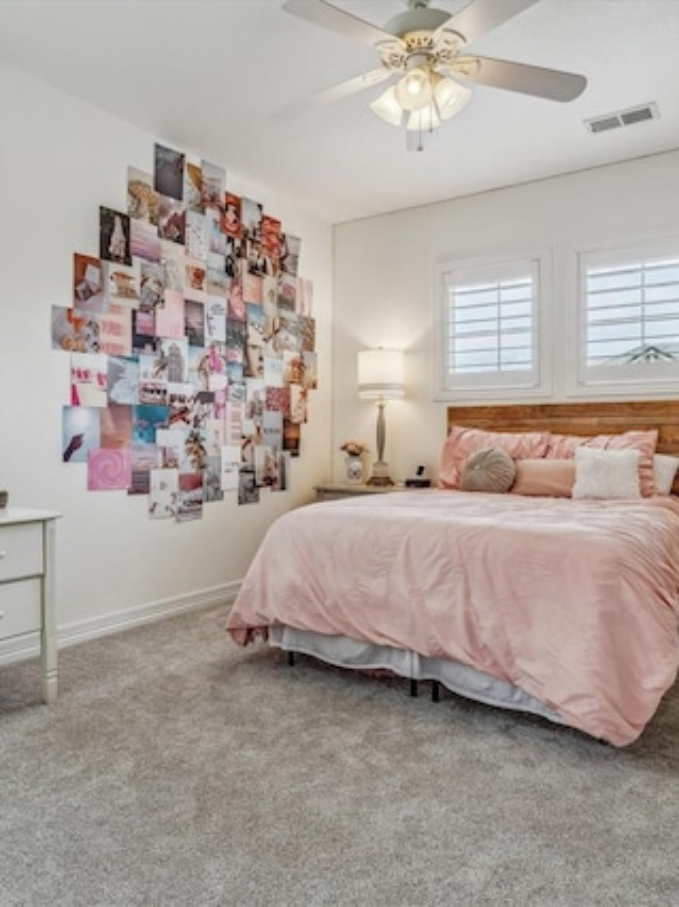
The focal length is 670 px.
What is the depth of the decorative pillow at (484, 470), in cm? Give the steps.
Edge pixels: (461, 470), (516, 470)
Real size ≈ 32.3 cm
Size in the image = 516 - 461 = 55 px
Depth = focal length · real size / size in the image = 670 · 32.3 / 55 = 393.5 cm
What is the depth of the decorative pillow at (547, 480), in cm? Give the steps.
Edge pixels: (515, 476), (575, 479)
Real size ≈ 33.6 cm
Size in the image = √((575 - 515)² + (479 - 476)²) = 60 px
Depth = focal length · real size / size in the image = 670 · 33.6 / 60 = 375.2 cm
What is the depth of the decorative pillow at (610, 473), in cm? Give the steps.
Edge pixels: (574, 473), (640, 473)
Real size ≈ 34.6 cm
Size in the image = 640 - 574 = 66 px
Depth = focal length · real size / size in the image = 670 · 34.6 / 66 = 351.2 cm
